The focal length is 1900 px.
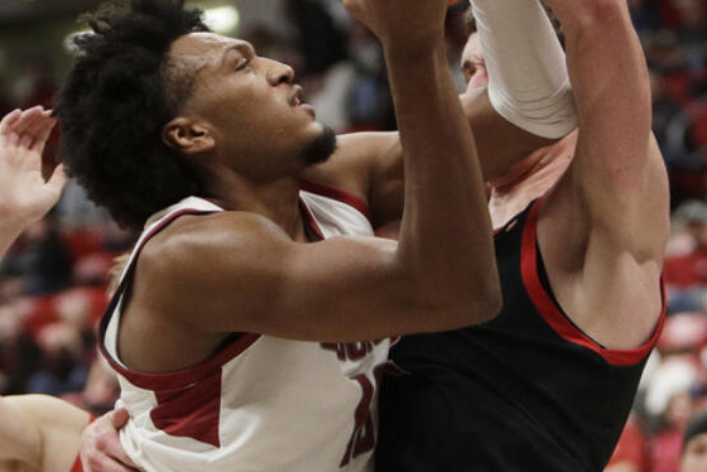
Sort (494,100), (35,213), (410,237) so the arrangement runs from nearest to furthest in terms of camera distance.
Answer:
(410,237)
(494,100)
(35,213)

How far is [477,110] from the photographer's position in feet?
11.3

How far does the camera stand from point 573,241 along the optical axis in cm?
328

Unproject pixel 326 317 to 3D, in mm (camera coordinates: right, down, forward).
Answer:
(-41, 124, 2882)

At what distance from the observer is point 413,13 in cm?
267

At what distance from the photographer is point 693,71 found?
553 inches

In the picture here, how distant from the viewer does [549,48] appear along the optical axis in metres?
3.30

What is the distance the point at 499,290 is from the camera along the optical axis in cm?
284

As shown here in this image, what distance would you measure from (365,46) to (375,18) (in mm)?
13045

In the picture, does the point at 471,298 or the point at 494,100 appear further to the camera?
the point at 494,100

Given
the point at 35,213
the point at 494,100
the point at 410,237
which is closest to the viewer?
the point at 410,237

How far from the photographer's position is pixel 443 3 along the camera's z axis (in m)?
2.70

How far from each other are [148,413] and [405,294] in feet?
2.09

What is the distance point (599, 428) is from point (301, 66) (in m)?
12.6

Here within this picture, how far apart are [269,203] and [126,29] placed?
1.28 feet

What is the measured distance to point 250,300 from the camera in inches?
115

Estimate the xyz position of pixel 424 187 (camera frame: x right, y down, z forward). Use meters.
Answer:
(0.10, -0.07, 2.76)

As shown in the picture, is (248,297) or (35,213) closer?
(248,297)

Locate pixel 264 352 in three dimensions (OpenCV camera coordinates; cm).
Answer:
(-14, 19, 307)

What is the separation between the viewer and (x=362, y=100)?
14361mm

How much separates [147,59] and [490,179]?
2.32ft

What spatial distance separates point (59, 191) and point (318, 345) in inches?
46.1

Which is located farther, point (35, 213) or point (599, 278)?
point (35, 213)
